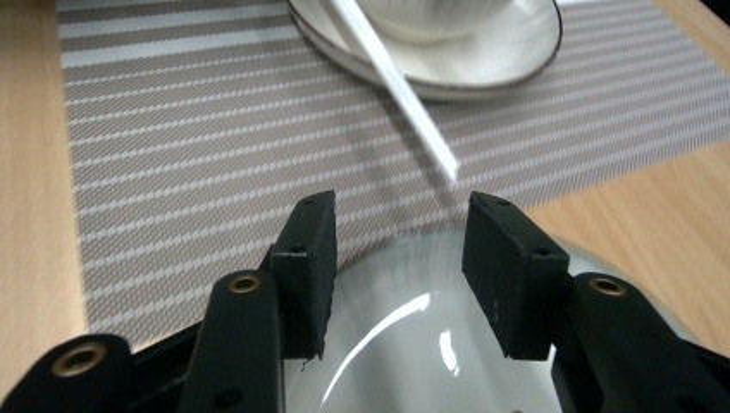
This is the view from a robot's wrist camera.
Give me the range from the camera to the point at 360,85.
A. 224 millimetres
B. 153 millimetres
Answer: A
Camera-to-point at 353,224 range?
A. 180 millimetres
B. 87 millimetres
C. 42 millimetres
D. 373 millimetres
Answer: A
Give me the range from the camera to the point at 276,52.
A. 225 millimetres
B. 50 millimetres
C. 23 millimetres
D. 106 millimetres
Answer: A
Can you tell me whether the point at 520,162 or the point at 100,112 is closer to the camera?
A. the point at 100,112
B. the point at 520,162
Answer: A
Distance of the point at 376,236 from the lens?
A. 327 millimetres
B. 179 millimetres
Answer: B
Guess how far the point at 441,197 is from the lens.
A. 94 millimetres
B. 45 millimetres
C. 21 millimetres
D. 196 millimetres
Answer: D
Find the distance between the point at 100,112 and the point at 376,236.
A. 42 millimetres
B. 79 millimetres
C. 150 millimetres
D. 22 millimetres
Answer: C
